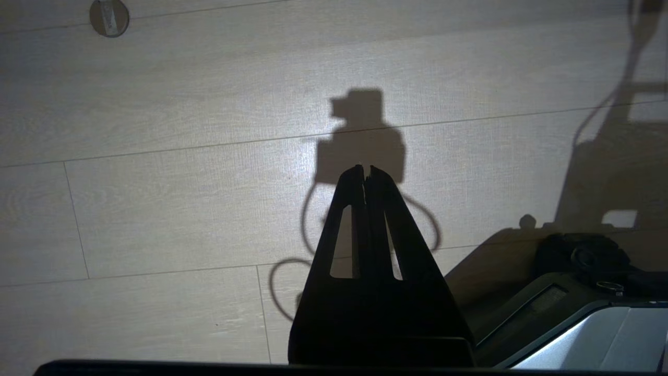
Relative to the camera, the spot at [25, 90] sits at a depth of 0.517 meters.
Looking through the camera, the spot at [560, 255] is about 0.457 meters away.
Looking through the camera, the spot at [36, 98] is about 0.519 meters away.
